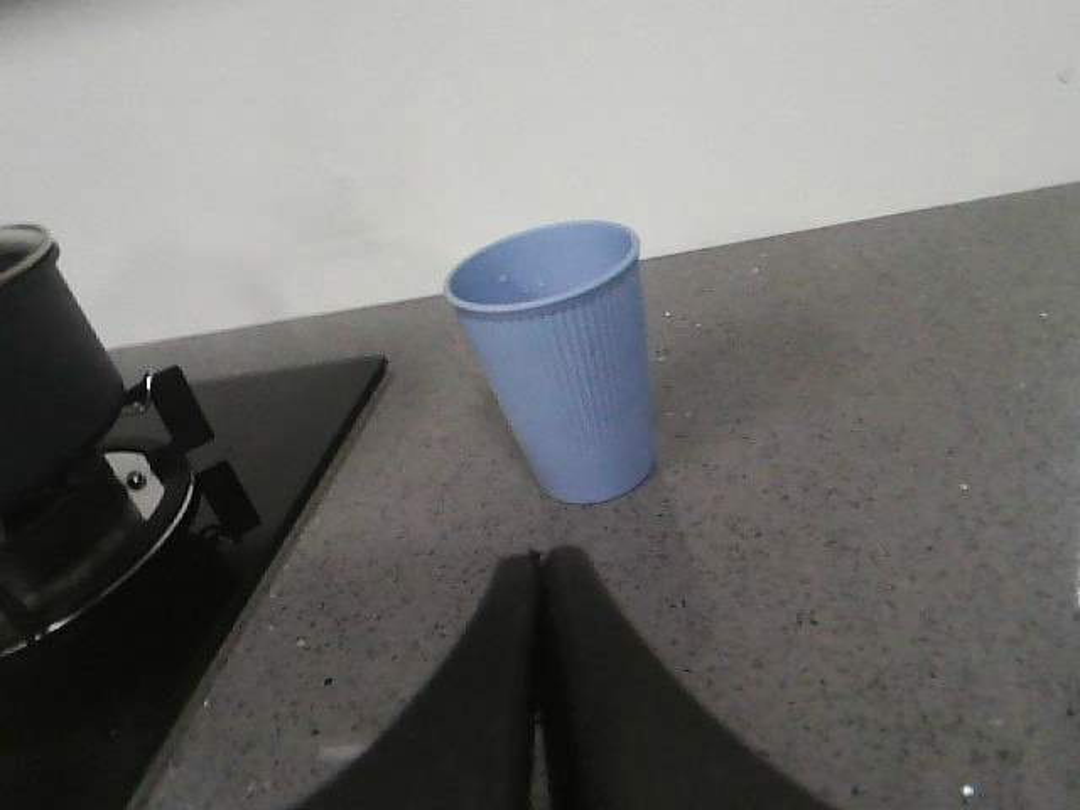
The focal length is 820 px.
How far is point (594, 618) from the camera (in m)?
0.092
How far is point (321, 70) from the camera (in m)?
0.547
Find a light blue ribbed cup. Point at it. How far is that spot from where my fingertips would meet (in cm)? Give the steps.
Where the fingertips would meet: at (551, 611), depth ≈ 11.7 cm
Light blue ribbed cup: at (549, 304), depth ≈ 29.5 cm
Ahead = object depth - fingertip depth = 29.5 - 11.7 = 17.8 cm
Right of the fingertips ≈ 0.0 cm
Down from the fingertips ≈ -6.1 cm
Total distance = sqrt(ahead^2 + right^2 + down^2) = sqrt(17.8^2 + 0.0^2 + (-6.1)^2) = 18.8 cm
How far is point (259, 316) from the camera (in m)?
0.653
